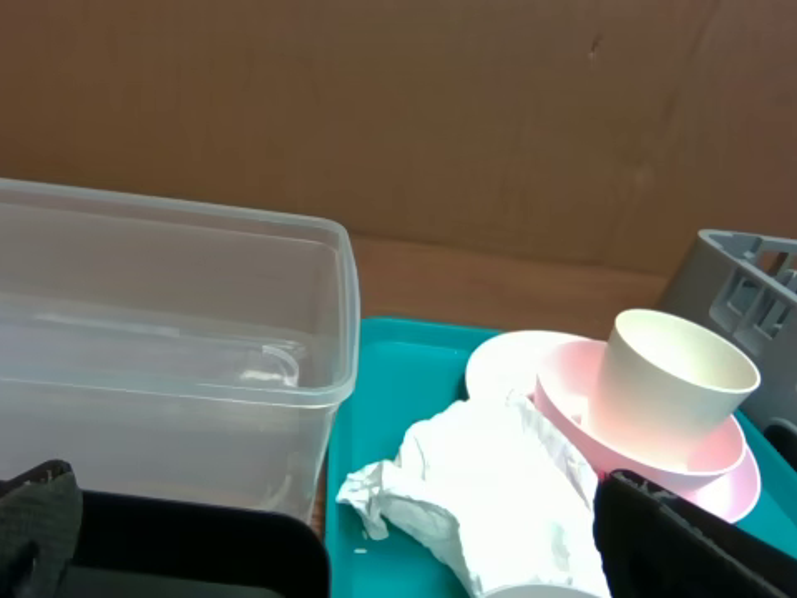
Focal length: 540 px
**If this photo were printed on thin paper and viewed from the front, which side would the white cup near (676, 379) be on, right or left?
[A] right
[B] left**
A

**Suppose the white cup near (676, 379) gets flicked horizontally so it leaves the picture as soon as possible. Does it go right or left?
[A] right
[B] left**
A

